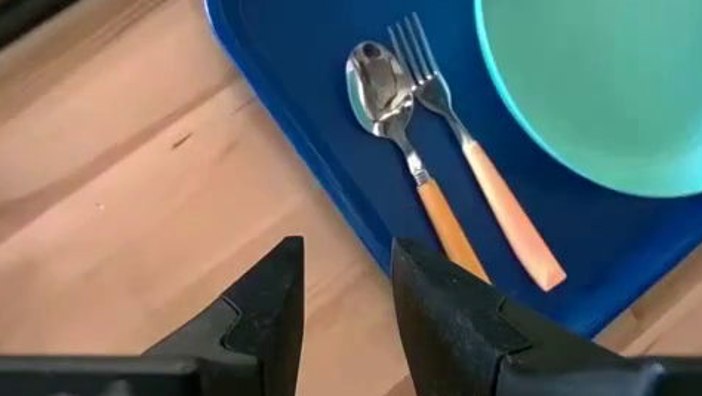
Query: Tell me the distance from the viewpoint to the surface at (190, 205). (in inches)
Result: 11.6 in
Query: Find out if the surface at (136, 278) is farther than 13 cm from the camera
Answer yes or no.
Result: Yes
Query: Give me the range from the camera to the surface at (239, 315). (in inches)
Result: 2.7 in
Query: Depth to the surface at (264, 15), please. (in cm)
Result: 30.1 cm
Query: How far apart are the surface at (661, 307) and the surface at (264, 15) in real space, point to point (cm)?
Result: 35.2 cm
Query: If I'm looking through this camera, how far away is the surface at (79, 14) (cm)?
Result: 27.7 cm
